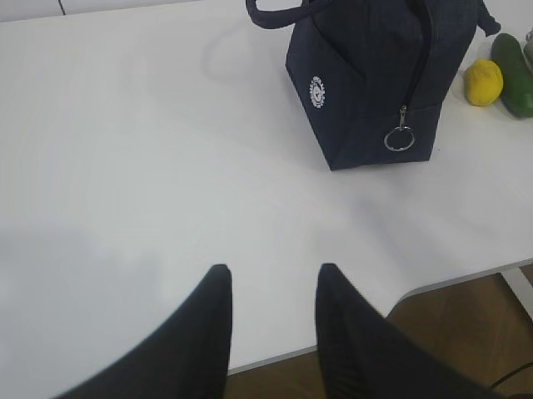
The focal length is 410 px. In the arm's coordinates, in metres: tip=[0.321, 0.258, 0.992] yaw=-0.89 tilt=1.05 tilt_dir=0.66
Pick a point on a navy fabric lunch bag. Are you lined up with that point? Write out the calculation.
Navy fabric lunch bag: pixel (366, 75)
Spot straight below the gripper: below the picture
Gap right in the picture ~ 0.083 m
Gap up in the picture ~ 0.243 m
Picture right, in the arm's axes = (cos(yaw), sin(yaw)) = (cos(-0.89), sin(-0.89)) = (0.629, -0.777)
Picture up, in the arm's axes = (-sin(yaw), cos(yaw)) = (0.777, 0.629)
Move = gap right * picture right + gap up * picture up = 0.083 * (0.629, -0.777) + 0.243 * (0.777, 0.629) = (0.241, 0.088) m
Goal = tip + move = (0.321, 0.258) + (0.241, 0.088) = (0.562, 0.346) m
Distance to move = sqrt(0.241**2 + 0.088**2) = 0.257 m
Lined up (within 0.02 m)? 0.257 >= 0.02, so no
